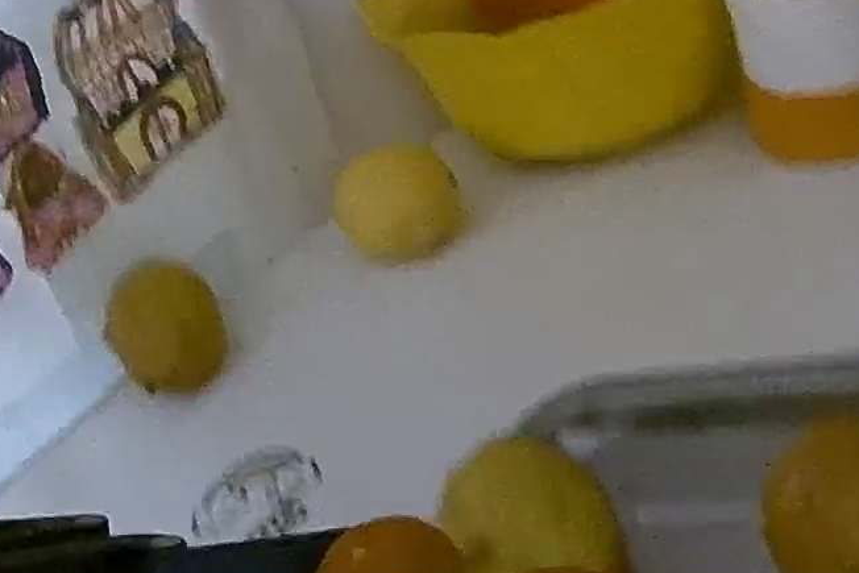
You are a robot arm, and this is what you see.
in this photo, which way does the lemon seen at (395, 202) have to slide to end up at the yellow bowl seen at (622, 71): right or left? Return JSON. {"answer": "right"}
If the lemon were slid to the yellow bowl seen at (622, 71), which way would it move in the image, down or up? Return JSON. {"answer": "up"}
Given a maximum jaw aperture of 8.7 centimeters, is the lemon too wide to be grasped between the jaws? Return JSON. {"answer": false}
